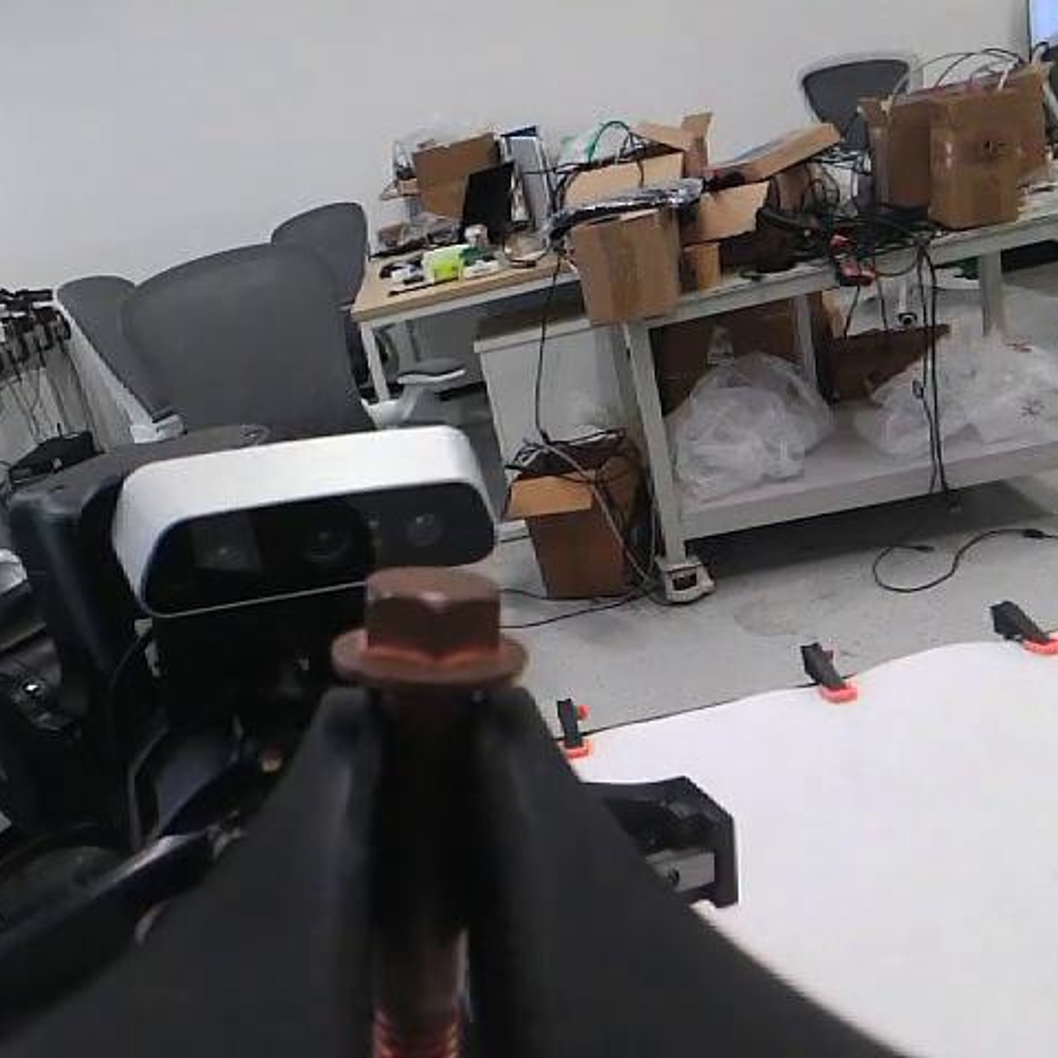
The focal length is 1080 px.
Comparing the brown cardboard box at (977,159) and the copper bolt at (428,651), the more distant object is the brown cardboard box.
